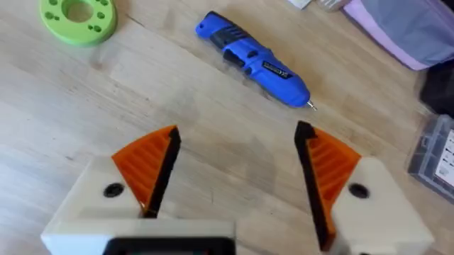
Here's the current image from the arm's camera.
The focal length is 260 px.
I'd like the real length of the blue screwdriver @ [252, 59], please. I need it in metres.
Approx. 0.234 m
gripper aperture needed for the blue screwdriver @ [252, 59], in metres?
Approx. 0.052 m
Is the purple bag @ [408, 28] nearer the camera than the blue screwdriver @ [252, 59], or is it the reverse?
The blue screwdriver
